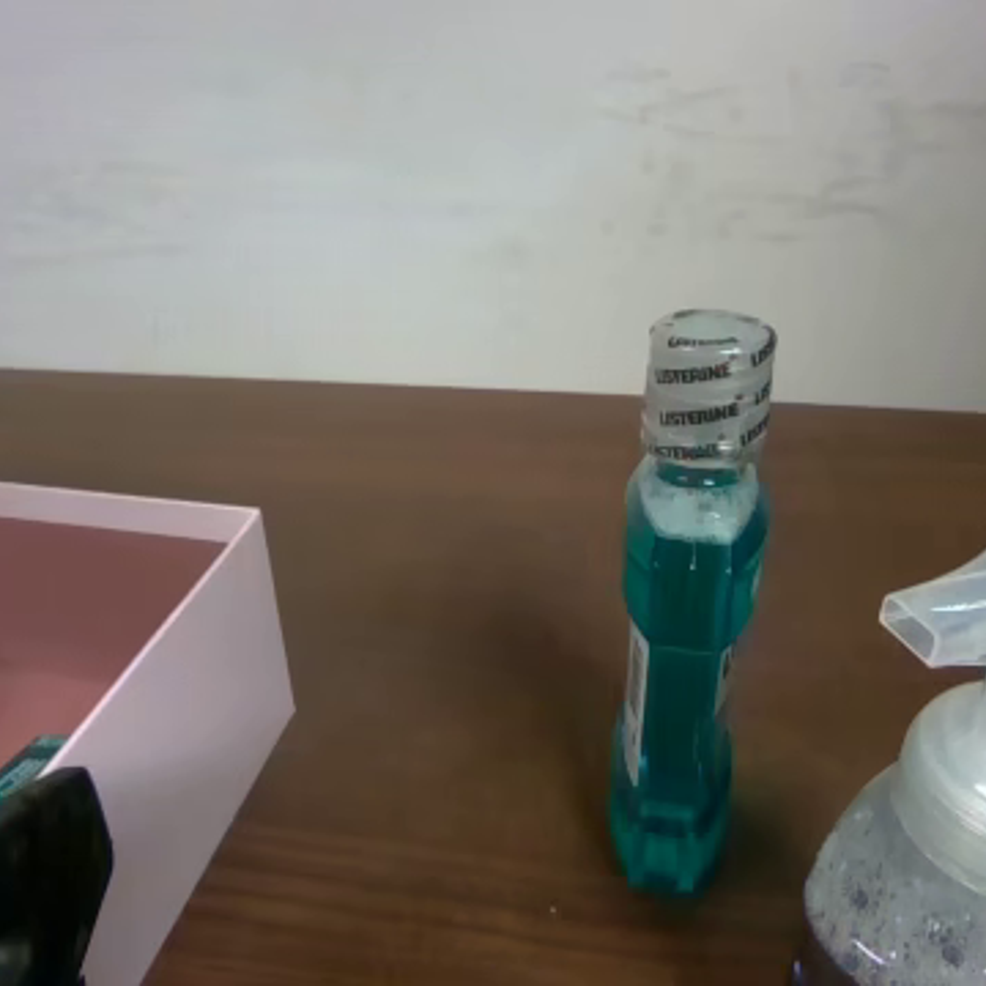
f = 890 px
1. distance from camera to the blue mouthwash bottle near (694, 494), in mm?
217
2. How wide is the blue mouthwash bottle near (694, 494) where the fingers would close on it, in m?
0.032
